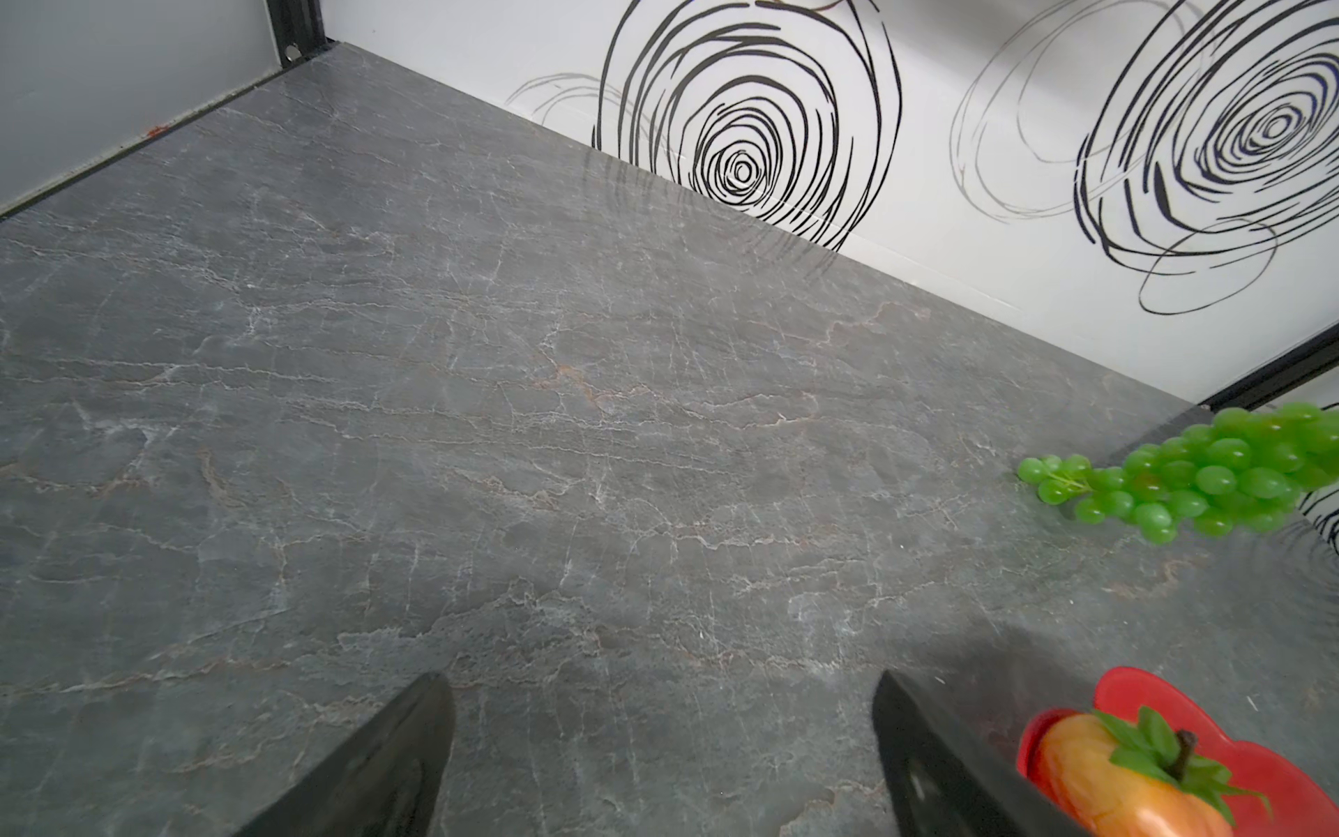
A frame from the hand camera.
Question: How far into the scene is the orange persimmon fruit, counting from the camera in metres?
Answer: 0.159

